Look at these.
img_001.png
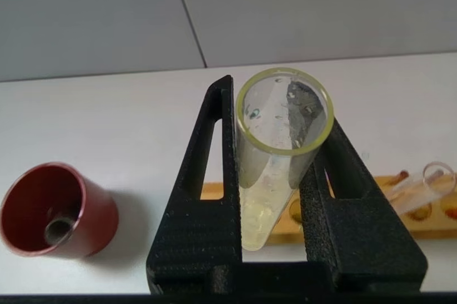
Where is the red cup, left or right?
Left.
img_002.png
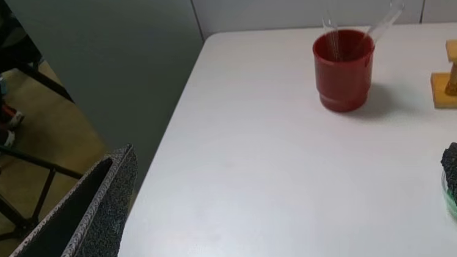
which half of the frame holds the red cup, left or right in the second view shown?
Right.
